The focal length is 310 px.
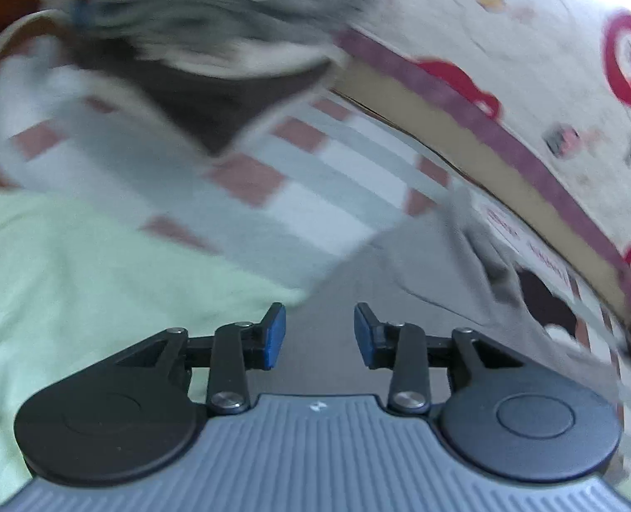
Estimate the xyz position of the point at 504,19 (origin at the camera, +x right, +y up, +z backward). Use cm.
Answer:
(32.1, 39.3, -33.4)

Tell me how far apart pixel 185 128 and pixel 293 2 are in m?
0.156

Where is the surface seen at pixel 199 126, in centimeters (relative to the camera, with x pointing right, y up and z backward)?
(-10.7, 11.9, -25.5)

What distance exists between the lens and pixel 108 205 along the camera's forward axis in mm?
234

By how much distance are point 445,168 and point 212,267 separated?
0.472 meters

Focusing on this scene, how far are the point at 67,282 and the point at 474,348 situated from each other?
0.771 feet

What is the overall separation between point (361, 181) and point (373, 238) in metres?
0.100

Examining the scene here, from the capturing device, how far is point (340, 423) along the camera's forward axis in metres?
0.056

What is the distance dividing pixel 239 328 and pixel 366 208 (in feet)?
0.941

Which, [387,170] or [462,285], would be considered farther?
[387,170]

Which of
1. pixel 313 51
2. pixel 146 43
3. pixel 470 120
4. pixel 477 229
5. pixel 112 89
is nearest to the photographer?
pixel 146 43

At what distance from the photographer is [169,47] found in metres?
0.219

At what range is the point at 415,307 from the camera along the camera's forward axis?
288 millimetres

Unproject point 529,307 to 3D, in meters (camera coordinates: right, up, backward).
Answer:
(0.318, -0.080, -0.381)

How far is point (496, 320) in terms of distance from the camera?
319 mm

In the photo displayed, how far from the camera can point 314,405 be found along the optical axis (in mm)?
61

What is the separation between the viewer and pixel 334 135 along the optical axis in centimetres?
43.7

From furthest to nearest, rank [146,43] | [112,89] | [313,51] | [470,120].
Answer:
[470,120], [313,51], [112,89], [146,43]

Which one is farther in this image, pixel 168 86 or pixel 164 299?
pixel 168 86

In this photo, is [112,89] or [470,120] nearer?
[112,89]

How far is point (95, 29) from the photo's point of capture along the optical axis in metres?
0.202

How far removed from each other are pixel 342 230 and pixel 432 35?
39.7cm

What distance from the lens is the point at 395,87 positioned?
50.1 cm
